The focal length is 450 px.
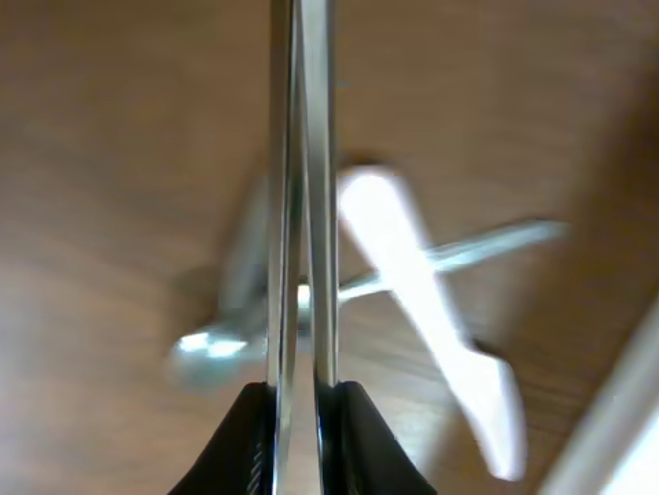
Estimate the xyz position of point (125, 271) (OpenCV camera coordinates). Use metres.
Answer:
(-0.084, 0.010, 0.178)

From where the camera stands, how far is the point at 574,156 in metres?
0.19

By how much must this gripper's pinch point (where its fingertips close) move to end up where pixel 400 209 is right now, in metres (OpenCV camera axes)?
(0.035, -0.050, 0.092)

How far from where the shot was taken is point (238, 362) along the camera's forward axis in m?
0.20

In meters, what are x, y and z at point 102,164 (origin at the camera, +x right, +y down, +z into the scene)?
(-0.087, -0.032, 0.166)

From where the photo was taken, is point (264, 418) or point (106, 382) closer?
point (264, 418)

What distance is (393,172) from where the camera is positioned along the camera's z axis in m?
0.18

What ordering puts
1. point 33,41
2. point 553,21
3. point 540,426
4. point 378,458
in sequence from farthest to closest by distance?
point 540,426 → point 553,21 → point 33,41 → point 378,458

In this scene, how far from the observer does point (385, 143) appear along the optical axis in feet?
0.59

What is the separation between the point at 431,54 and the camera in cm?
17.2

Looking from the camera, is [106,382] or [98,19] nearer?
[98,19]

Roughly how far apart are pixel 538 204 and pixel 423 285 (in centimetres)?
6.0

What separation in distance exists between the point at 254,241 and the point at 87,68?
8.9 centimetres

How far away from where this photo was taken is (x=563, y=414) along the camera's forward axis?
0.743ft

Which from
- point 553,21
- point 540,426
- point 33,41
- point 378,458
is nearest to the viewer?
point 378,458

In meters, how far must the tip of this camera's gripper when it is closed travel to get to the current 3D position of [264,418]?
0.02

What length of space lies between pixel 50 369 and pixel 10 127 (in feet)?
0.33

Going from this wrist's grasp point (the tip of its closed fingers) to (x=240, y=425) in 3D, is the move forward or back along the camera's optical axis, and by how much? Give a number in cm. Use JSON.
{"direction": "back", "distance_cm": 2.3}

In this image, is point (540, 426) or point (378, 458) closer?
point (378, 458)

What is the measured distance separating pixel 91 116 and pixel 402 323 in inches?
6.01

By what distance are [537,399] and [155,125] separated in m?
0.21

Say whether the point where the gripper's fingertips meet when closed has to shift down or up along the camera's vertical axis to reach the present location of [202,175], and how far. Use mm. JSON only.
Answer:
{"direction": "up", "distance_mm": 62}

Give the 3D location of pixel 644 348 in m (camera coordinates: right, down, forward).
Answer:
(0.153, 0.049, 0.222)

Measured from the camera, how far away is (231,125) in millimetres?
169

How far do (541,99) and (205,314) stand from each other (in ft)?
0.54

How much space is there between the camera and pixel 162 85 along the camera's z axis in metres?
0.16

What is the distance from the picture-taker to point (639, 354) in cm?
22.3
